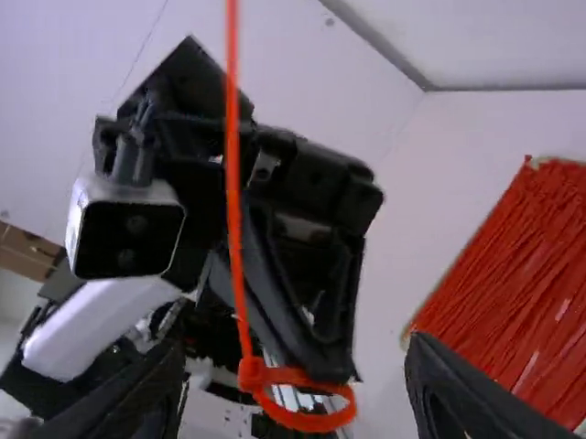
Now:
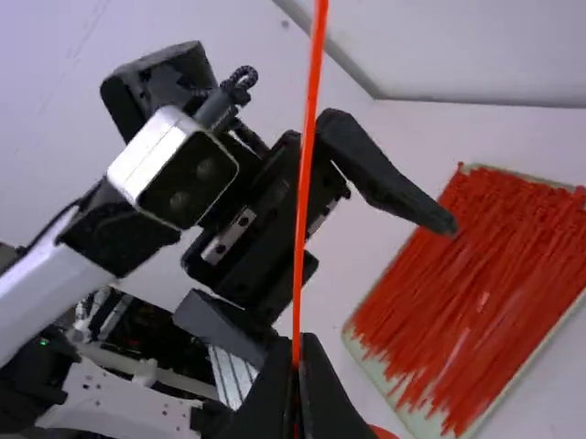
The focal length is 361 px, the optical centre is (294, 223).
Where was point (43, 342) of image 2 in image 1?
[115, 350]
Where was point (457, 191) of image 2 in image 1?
[525, 188]
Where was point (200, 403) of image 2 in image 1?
[260, 410]
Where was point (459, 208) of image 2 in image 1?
[527, 206]
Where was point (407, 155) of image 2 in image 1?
[465, 150]
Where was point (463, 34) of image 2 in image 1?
[529, 15]
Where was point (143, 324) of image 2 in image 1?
[197, 323]
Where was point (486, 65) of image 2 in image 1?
[557, 46]
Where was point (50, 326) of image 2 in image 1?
[121, 338]
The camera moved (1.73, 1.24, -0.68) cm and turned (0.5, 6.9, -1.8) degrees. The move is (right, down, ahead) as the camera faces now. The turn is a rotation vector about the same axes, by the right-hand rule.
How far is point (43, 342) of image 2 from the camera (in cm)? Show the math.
Same point in image 1: (115, 350)
Lens distortion: small
Corrected for the turn = (115, 350) rotated by (-0.5, -6.9, 1.8) degrees = (52, 356)
Shift in y = 356 - 342 = 14 px
Pixels from centre = 356 - 223 = 133 px
Depth = (focal length × move down - pixels from centre × move ahead) / shift = (361 × 1.24 - 133 × (-0.68)) / 14 = (447.64 - (-90.44)) / 14 = 538.08 / 14 = 38.4 cm
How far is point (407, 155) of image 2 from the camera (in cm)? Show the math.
Same point in image 1: (465, 150)
Lens distortion: small
Corrected for the turn = (465, 150) rotated by (-0.5, -6.9, 1.8) degrees = (416, 161)
Shift in x = 416 - 407 = 9 px, too small to triangulate
Depth by eye ≈ 74.2 cm
